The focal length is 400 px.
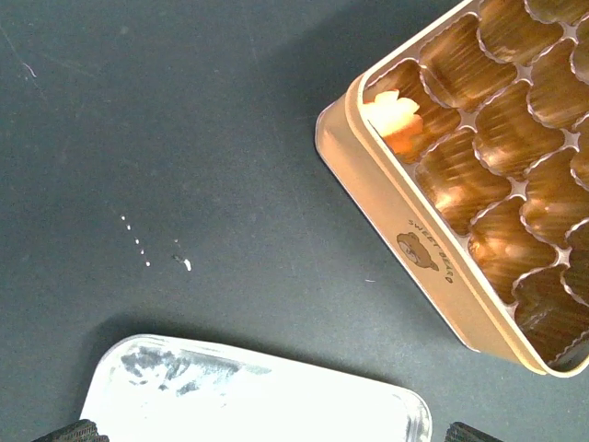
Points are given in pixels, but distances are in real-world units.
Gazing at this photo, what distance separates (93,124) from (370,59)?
0.544 ft

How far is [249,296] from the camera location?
0.713 ft

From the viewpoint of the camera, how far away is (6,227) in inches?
7.34

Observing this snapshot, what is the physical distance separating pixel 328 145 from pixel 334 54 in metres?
0.064

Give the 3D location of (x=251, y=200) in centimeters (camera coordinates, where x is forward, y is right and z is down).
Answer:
(22.2, -2.4, -1.2)

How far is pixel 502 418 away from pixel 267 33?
27.6 centimetres

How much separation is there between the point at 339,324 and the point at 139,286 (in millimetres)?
112

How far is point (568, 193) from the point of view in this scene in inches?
8.91

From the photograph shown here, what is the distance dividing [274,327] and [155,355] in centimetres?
6.4

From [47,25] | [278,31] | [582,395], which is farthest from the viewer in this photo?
[582,395]

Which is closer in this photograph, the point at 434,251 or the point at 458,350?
the point at 434,251

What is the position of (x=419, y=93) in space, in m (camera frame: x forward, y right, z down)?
(0.207, 0.063, -0.065)

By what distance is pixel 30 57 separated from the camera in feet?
0.640

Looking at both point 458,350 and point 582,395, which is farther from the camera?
point 582,395

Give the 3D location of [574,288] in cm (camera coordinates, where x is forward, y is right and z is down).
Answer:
(22.4, 15.2, 3.7)

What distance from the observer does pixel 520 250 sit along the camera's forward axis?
8.70 inches

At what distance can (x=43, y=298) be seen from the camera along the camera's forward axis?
0.619ft

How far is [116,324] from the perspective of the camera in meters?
0.197

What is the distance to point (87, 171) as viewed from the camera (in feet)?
0.652

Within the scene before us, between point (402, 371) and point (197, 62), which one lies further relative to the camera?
point (402, 371)

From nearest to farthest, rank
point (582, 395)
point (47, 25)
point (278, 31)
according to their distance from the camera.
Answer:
point (47, 25), point (278, 31), point (582, 395)

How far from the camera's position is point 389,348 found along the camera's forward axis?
0.238 metres

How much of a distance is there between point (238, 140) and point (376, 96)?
7.7 cm
